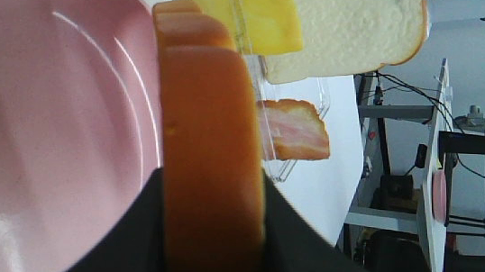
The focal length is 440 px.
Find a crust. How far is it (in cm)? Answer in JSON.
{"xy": [207, 147], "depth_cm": 8.0}
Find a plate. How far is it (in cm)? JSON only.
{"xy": [26, 111], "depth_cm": 19.6}
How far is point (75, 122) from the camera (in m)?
0.217
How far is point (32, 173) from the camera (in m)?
0.198
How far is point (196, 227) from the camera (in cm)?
7.8
